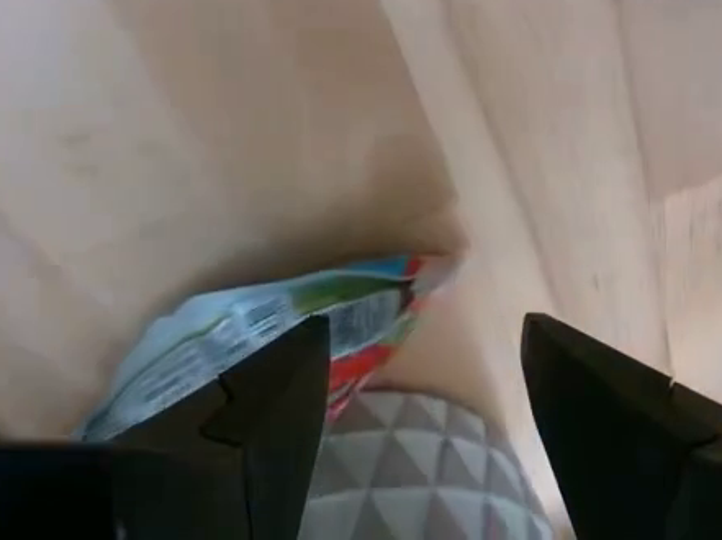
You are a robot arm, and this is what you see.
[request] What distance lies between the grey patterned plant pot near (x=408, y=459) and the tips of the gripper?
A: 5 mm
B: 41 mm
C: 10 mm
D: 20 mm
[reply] B
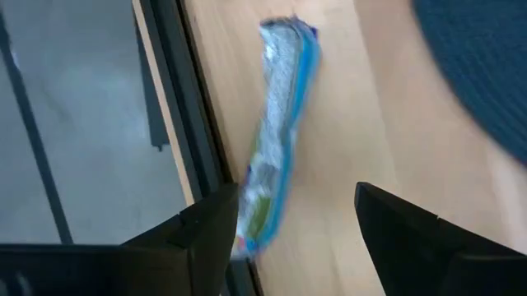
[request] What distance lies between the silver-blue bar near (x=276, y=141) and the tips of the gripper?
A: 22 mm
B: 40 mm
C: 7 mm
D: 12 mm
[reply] B
